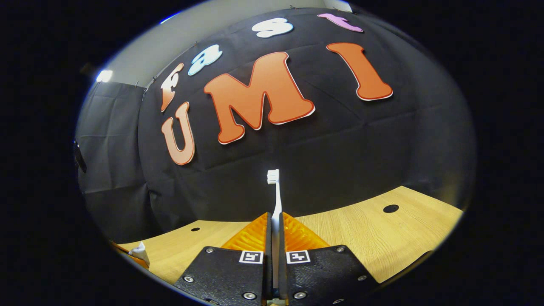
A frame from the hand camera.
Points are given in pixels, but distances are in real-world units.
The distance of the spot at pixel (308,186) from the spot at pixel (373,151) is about 26 cm.
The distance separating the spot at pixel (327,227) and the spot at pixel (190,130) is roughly 70 cm.
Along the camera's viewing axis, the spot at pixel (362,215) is 32 cm out.
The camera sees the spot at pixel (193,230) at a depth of 51 cm.
